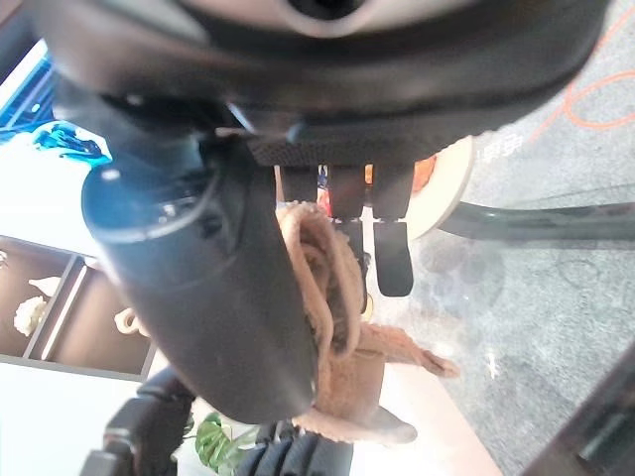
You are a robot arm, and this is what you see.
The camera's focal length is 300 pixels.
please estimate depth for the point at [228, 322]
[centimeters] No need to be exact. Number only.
6
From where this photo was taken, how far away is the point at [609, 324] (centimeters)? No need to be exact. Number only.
45
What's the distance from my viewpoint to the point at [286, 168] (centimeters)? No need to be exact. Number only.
12
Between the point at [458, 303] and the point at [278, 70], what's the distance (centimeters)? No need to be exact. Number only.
81
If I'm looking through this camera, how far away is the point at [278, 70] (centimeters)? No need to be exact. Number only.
4
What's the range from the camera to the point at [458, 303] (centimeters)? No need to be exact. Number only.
75
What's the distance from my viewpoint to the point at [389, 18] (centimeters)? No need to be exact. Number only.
4
